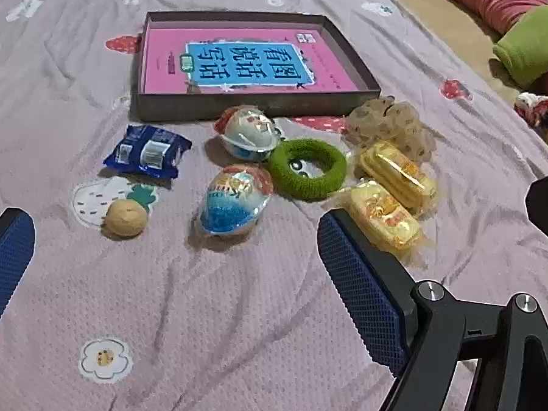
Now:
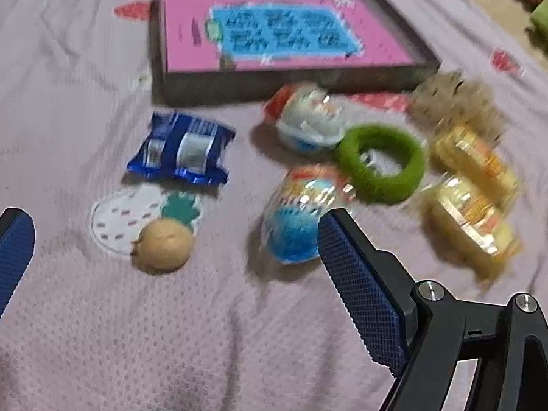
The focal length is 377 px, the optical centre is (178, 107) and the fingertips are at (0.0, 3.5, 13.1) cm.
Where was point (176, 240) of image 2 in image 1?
[132, 213]
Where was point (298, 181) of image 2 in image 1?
[225, 174]
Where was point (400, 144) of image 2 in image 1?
[328, 156]
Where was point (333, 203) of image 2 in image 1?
[252, 192]
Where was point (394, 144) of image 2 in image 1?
[323, 155]
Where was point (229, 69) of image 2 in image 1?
[194, 94]
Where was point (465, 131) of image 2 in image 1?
[386, 145]
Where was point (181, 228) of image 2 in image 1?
[139, 208]
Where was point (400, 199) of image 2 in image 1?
[320, 197]
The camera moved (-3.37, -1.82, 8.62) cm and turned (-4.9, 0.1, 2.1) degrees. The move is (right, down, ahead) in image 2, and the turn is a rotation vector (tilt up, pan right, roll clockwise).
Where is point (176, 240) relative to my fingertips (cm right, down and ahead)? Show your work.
Same point in image 1: (132, 213)
Lens distortion: small
Corrected for the turn = (132, 213) rotated by (4.9, -0.1, -2.1) degrees = (136, 181)
Parallax in y = 181 - 240 = -59 px
Pixels from centre = 181 - 107 = 74 px
Depth = (focal length · move down - pixels from centre · move ahead) / parallax = (377 · (-1.82) - 74 · 8.62) / (-59) = (-686.14 - 637.88) / (-59) = -1324.02 / (-59) = 22.4 cm
Right of the camera ≈ -0.1 cm
Down from the camera ≈ 8.2 cm
From the fingertips = (right, down, depth) - fingertips = (-0.1, 8.2, 22.4) - (0.0, 3.5, 13.1) = (-0.1, 4.7, 9.3) cm
If I closed now, would that point be between the fingertips? no
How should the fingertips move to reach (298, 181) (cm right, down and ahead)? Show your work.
Same point in image 1: (225, 174)
Lens distortion: too large to triangulate
Depth by eye ≈ 21.8 cm
Right of the camera ≈ 7.3 cm
Down from the camera ≈ 4.5 cm
From the fingertips = (right, down, depth) - fingertips = (7.3, 4.5, 21.8) - (0.0, 3.5, 13.1) = (7.3, 1.0, 8.7) cm
If I closed now, would that point be between the fingertips? no
